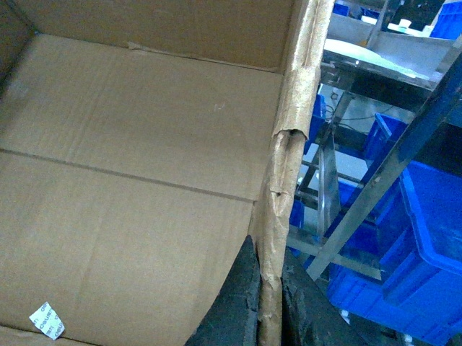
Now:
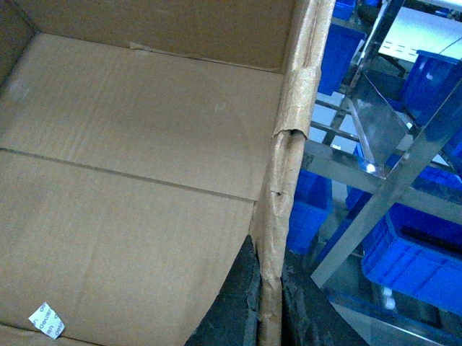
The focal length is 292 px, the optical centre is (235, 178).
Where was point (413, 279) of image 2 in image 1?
[363, 304]
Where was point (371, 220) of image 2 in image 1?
[319, 271]
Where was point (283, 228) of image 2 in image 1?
on the gripper
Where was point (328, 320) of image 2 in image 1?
on the gripper
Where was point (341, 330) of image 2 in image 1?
on the gripper
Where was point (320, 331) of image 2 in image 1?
on the gripper
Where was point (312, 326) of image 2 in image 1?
on the gripper
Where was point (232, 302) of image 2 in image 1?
on the gripper
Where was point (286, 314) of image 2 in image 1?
on the gripper
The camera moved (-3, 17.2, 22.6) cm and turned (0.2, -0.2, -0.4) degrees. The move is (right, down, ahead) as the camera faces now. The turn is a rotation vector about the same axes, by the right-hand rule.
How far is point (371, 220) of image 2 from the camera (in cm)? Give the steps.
Same point in image 1: (319, 271)
Lens distortion: small
Corrected for the turn = (319, 271) rotated by (-0.2, 0.2, 0.4) degrees = (320, 273)
Shift in y = 273 - 220 = 53 px
Pixels from centre = 273 - 178 = 95 px
Depth = (focal length × move down - pixels from centre × move ahead) / shift = (292 × 17.2 - 95 × 22.6) / 53 = (5022.4 - 2147) / 53 = 2875.4 / 53 = 54.3 cm
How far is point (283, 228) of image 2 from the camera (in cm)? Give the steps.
Same point in image 1: it moves with the camera, so can't triangulate
Depth ≈ 7.9 cm
